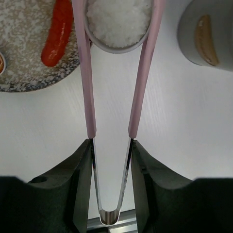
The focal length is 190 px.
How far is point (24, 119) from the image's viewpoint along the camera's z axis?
1.081 feet

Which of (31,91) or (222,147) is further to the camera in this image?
(222,147)

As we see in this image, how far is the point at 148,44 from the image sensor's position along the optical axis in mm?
125

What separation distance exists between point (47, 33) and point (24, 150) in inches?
8.36

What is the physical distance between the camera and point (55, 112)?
0.327m

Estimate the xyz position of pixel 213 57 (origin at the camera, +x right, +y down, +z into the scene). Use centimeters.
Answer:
(10.6, -6.5, 20.7)

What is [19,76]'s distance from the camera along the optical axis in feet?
0.962

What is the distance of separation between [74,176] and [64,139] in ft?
0.926

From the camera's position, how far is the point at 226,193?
33 mm

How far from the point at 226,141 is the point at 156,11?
330 millimetres

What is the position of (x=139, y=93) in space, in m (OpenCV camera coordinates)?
(0.018, -0.018, 0.148)

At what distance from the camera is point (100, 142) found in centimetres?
35.1

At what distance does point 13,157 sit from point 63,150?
9.7 cm

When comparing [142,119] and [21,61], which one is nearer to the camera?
[21,61]

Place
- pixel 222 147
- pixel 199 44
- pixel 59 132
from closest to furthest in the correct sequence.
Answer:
pixel 199 44 < pixel 59 132 < pixel 222 147

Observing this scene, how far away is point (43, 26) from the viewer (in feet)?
0.892

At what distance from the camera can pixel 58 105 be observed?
0.322 m

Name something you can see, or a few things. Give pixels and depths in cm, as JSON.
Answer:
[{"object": "speckled plate", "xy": [13, 29], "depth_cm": 27.2}]
